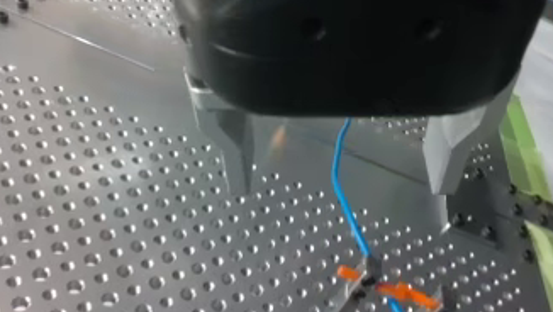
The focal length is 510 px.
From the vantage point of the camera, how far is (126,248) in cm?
32.7

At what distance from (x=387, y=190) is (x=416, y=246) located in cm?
6.1

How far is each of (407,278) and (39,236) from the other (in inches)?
10.01

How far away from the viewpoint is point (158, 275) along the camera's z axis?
0.32 meters

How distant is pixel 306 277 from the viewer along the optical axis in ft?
1.17

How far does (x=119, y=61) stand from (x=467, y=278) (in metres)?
0.35

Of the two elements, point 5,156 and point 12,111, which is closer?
point 5,156

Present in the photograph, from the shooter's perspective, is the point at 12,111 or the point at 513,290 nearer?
the point at 12,111

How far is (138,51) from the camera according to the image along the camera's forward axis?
47.8 cm

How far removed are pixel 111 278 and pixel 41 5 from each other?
29.1cm

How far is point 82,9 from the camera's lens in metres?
0.49

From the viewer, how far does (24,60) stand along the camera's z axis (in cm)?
41.8

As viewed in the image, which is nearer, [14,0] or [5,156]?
[5,156]

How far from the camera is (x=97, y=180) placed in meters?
0.36

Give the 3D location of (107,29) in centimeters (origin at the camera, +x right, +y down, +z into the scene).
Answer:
(-15.6, -11.7, 48.6)

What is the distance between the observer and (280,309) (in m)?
0.33

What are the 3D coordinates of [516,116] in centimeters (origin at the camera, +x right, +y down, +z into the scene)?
(30.9, -5.1, 65.1)
